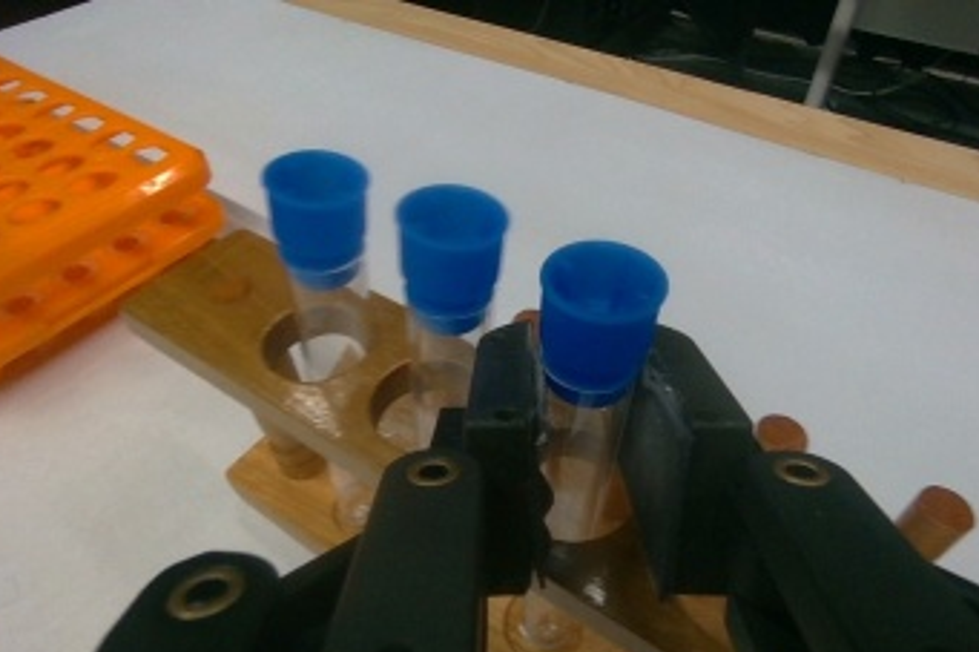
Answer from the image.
Relative to the blue-capped test tube @ [449, 216], tell me if the blue cap @ [601, 280] is right or left in the image.
Answer:
right
To reach the orange rack @ [61, 199], does the blue-capped test tube @ [449, 216] need to go left or right, judging by the image?
Answer:
left
Does moving the orange rack @ [61, 199] to where the blue cap @ [601, 280] is mean moving it farther from the camera or closer to the camera?
Answer:
closer
